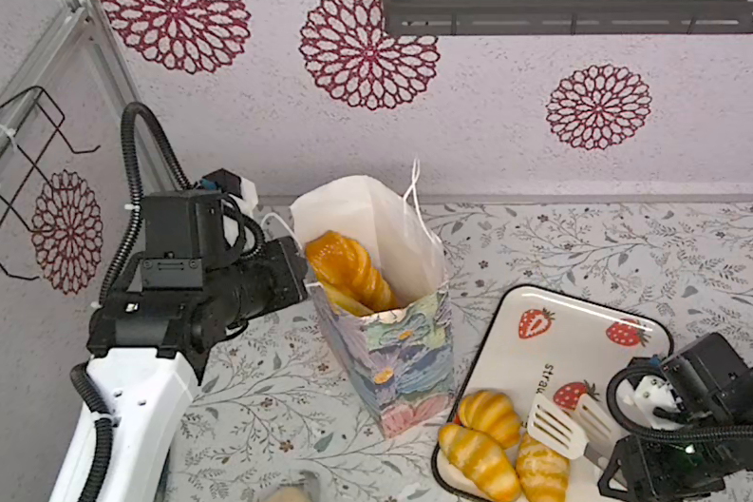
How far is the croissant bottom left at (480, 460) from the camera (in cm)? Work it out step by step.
Opposite edges: (444, 423), (517, 496)
Actual span ≈ 13.0 cm
Apparent span = √((517 − 444)² + (496 − 423)²) = 103 px
Focal length ≈ 710 px
Distance = focal length × actual span ÷ apparent span = 710 × 13.0 ÷ 103 = 89.6 cm
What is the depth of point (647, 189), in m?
1.286
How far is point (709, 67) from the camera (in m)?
1.091
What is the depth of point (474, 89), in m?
1.123
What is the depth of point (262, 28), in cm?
102.8
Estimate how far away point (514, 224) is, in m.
1.210
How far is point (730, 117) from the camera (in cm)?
116.7
